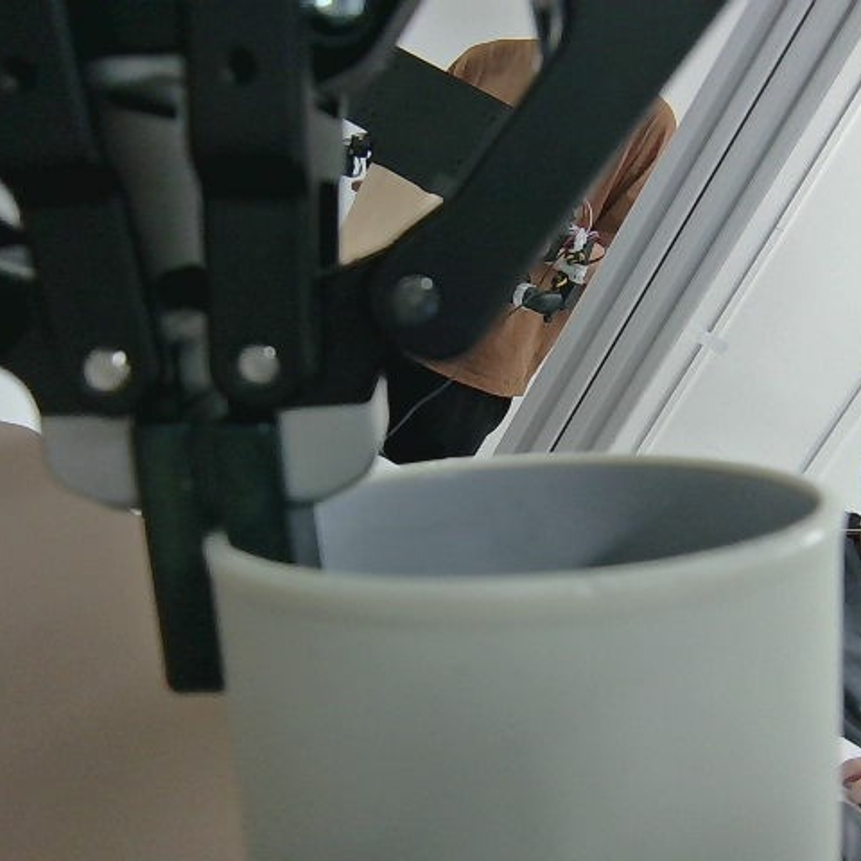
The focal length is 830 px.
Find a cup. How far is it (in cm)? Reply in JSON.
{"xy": [540, 655], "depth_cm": 8.2}
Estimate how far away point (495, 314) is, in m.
0.10
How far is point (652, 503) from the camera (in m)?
0.15
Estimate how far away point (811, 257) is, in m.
2.23
